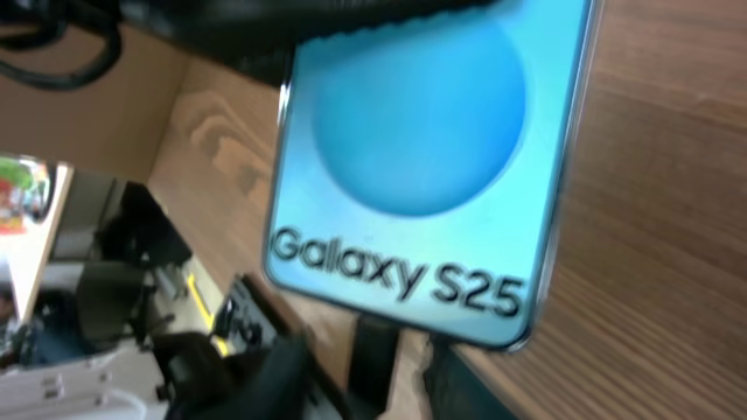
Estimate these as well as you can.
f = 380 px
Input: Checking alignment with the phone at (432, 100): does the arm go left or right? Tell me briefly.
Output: The phone? right.
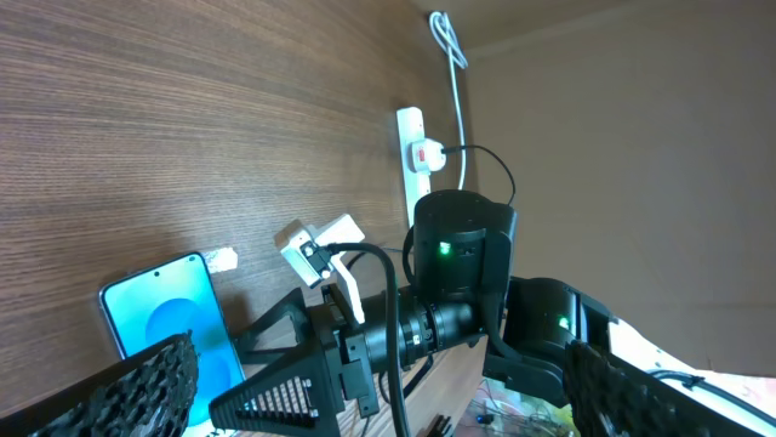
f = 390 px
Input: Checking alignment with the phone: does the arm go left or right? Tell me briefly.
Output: The phone? left.
